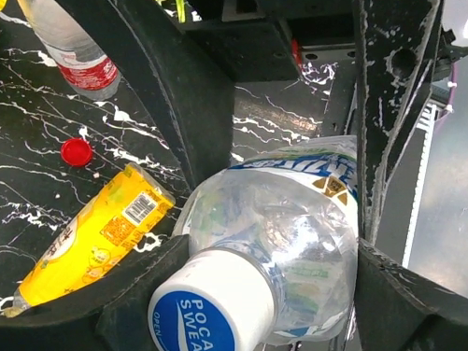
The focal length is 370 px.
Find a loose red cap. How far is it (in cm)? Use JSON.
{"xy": [77, 150], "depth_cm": 43.0}
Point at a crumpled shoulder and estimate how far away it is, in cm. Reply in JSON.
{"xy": [301, 224], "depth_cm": 11.5}
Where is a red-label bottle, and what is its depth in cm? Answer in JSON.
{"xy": [71, 41], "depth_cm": 32.6}
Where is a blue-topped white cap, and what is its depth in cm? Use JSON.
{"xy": [211, 312], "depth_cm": 8.9}
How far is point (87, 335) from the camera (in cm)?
6.5
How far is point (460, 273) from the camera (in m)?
0.534
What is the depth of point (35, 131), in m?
0.430
